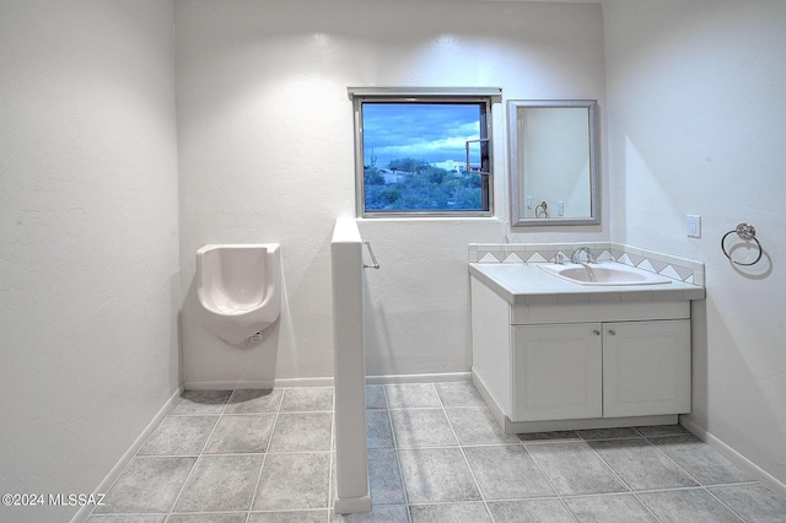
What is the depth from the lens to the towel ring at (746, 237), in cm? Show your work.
Opposite edges: (737, 224), (754, 265)
Actual span across the line of sight ≈ 18.7 cm
Span in pixels = √((754 - 737)² + (265 - 224)²) = 44 px
Focal length ≈ 500 px
Distance from the camera = focal length · actual span / span in pixels = 500 · 18.7 / 44 = 212.5 cm
